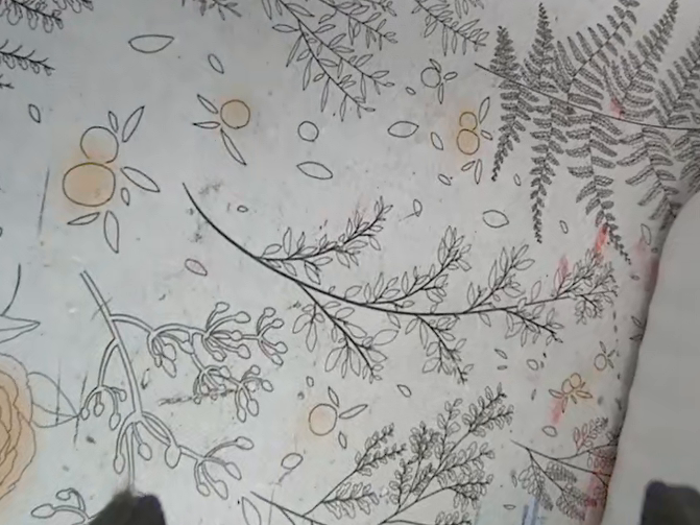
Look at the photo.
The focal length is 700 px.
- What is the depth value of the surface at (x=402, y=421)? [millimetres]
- Estimated at 238 millimetres.
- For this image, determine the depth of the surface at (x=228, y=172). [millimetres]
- Roughly 204 millimetres.
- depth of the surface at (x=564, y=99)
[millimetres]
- It's 246 millimetres away.
